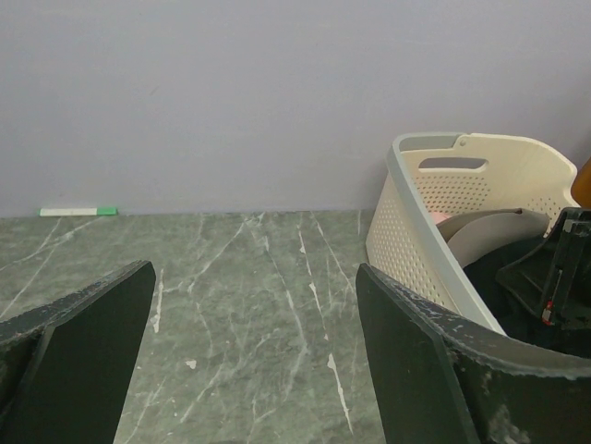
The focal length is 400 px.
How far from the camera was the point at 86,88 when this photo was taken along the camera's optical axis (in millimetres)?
509

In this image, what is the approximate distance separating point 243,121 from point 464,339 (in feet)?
1.776

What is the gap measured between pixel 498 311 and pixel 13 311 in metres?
0.592

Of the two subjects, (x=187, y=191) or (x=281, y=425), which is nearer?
(x=281, y=425)

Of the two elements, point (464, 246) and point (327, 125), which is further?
point (327, 125)

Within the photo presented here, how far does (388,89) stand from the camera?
23.36 inches

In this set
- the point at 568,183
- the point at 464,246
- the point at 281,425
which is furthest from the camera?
the point at 568,183

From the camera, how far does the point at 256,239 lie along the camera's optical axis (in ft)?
2.136

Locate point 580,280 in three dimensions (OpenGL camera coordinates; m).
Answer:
(0.232, -0.048, -0.337)

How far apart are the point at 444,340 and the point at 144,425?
44.5 cm

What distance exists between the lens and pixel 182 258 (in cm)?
60.1

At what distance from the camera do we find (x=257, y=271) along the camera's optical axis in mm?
604

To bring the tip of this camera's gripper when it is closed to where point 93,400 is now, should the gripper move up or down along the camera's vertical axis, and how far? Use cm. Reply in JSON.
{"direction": "down", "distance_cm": 2.8}

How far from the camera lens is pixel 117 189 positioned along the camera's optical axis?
2.038 feet

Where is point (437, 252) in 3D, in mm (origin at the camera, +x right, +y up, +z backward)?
(146, -32, -423)

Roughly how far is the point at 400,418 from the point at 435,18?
1.838 ft

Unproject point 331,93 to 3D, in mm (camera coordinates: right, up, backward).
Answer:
(50, 184, -580)

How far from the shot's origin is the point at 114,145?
1.873 feet

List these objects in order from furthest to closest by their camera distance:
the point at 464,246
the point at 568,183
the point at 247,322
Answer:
the point at 568,183, the point at 247,322, the point at 464,246

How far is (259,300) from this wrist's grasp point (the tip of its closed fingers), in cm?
43.1

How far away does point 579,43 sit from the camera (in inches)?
23.77

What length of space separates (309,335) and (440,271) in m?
0.205

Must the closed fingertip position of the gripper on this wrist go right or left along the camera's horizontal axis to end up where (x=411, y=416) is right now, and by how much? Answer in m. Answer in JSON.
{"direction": "right", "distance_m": 0.043}

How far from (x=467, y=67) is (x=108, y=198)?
23.05 inches

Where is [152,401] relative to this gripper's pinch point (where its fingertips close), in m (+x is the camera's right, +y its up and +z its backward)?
(-0.149, -0.189, -0.298)

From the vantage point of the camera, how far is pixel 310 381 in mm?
496
